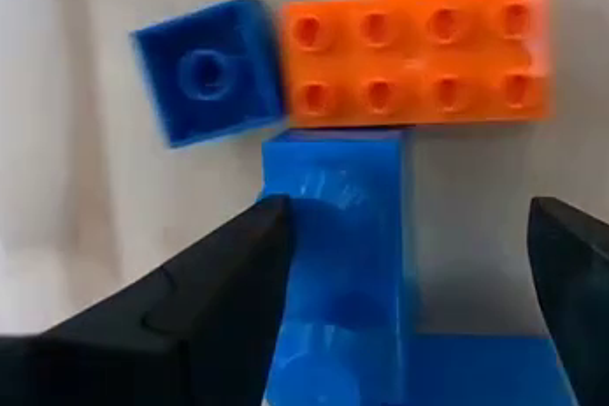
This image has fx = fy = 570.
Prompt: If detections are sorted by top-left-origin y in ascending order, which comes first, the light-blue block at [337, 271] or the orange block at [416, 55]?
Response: the orange block

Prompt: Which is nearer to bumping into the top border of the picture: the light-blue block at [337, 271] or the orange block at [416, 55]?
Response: the orange block

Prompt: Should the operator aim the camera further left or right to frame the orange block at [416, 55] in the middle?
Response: right

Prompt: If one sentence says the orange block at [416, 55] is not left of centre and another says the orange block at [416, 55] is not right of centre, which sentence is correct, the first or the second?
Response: the first

